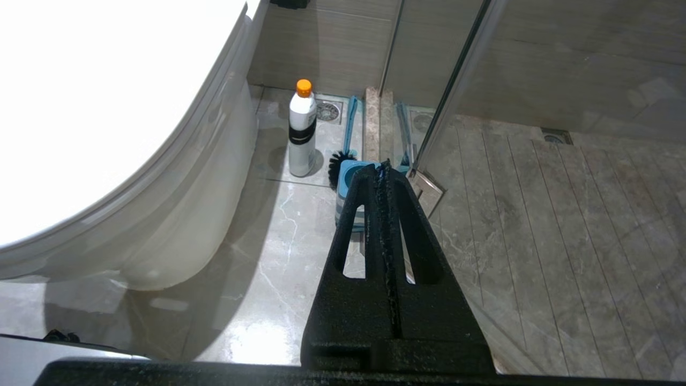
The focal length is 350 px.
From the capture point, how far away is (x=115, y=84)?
1.531 feet

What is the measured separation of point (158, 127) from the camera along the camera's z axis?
420mm

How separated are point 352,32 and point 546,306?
81.8 centimetres

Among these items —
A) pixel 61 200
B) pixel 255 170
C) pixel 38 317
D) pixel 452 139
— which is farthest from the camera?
pixel 255 170

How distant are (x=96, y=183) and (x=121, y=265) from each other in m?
0.221

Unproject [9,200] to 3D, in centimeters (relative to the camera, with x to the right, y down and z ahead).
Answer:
(-34.8, 0.9, 35.2)

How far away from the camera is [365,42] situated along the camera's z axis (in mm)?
945

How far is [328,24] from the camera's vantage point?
91.0cm

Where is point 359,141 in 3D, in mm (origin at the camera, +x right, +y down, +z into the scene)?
(43, -146, 996)

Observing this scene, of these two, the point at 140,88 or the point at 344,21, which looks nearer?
the point at 140,88

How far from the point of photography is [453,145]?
49.0 cm

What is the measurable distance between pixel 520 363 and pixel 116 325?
2.635 feet

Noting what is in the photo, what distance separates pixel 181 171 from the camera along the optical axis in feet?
1.487

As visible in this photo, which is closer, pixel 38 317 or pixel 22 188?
pixel 22 188

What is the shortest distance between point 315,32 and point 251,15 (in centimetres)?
37.6

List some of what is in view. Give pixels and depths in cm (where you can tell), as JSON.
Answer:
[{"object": "cleaner", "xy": [301, 134], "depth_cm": 80.0}, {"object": "brush", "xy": [337, 166]}]

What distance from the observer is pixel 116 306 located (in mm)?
685

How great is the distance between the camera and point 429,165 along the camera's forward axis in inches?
20.93
